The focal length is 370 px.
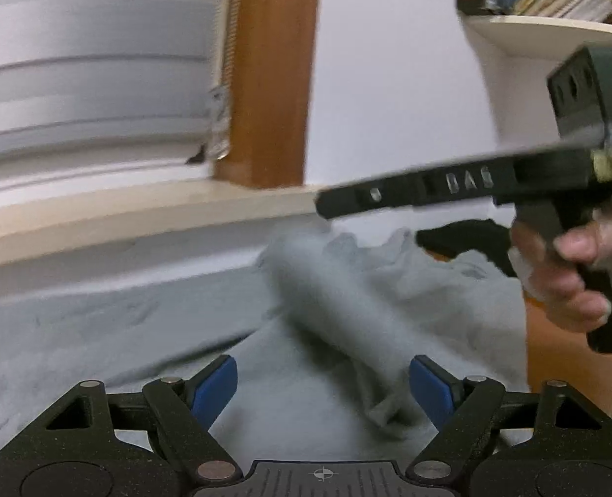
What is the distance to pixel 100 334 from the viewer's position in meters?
0.291

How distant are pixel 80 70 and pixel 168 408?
0.414 m

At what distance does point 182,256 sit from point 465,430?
0.382m

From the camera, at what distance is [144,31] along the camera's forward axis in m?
0.358

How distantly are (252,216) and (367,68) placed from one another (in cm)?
28.4

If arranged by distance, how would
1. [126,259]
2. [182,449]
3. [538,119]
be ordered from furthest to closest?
1. [538,119]
2. [126,259]
3. [182,449]

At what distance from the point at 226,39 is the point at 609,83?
1.379 ft

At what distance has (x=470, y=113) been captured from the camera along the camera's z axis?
686 mm

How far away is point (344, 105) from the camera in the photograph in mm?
486

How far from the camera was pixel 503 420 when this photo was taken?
7.8 centimetres

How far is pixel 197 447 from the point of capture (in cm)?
6.6

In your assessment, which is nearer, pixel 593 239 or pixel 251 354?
pixel 593 239

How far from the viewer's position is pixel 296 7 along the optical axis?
372 millimetres

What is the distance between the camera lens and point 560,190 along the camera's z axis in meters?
0.135

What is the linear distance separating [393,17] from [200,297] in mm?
492

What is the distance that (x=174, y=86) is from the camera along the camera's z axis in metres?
0.409

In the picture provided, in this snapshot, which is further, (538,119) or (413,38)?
(538,119)

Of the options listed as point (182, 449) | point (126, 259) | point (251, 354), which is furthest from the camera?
point (126, 259)

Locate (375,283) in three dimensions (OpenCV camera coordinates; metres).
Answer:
(0.080, 0.040, 0.420)

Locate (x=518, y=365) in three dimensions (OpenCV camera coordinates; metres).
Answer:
(0.203, 0.110, 0.299)

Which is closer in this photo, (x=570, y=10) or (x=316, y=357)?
(x=316, y=357)

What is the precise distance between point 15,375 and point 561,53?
39.82 inches

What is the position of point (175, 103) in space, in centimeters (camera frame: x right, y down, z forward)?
(-16.3, -18.2, 41.7)
